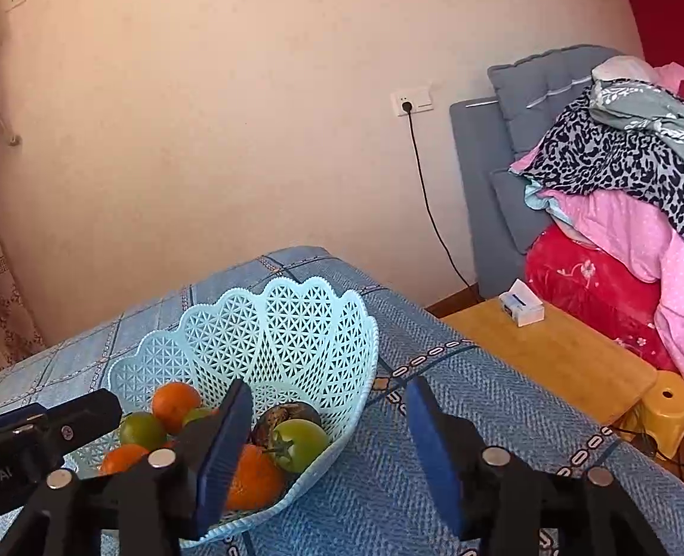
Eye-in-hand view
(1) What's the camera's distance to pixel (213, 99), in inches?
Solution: 40.7 inches
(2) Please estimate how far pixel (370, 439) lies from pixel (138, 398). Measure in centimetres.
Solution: 18.5 centimetres
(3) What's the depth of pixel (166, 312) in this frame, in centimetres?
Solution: 47.1 centimetres
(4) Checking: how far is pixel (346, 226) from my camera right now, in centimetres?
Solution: 133.2 centimetres
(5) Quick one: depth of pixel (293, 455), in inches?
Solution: 6.2 inches
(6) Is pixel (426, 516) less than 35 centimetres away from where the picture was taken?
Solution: Yes
